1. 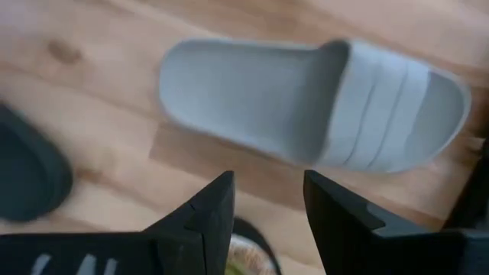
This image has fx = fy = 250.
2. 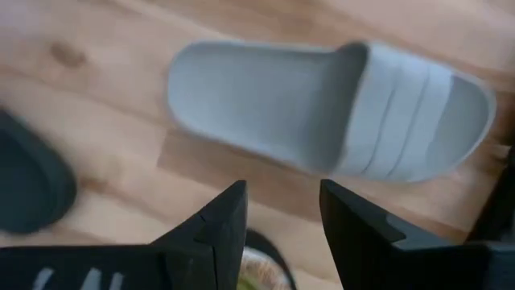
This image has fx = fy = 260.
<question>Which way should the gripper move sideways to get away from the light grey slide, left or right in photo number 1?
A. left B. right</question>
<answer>A</answer>
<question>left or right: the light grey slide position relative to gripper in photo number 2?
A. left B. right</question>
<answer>B</answer>
